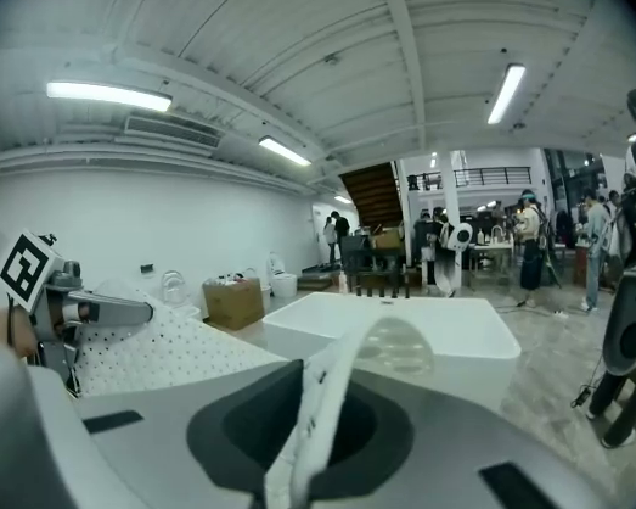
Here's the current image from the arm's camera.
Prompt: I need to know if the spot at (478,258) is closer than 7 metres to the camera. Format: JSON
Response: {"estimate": true}

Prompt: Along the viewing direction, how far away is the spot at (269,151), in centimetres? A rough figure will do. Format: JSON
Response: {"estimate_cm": 317}

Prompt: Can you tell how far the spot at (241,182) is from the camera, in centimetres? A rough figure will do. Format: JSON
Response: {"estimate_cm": 350}

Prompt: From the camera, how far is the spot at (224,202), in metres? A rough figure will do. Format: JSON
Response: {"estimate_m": 3.23}

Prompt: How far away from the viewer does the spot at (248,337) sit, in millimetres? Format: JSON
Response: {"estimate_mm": 2212}

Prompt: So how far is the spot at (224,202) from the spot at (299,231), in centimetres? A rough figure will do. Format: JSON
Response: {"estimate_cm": 234}

